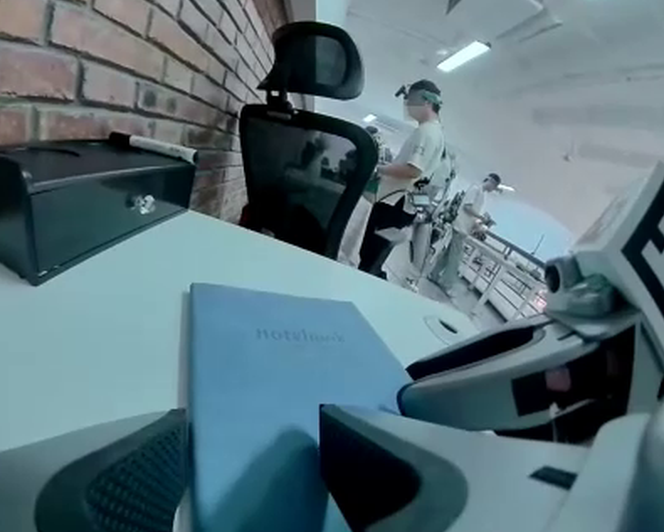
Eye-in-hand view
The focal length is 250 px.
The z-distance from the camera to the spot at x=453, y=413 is 12.4 cm.
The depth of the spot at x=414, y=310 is 33.9 cm.
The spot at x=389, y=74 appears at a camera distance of 363.1 cm.
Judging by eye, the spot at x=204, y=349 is 10.9 cm from the camera.
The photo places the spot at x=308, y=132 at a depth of 61.7 cm.
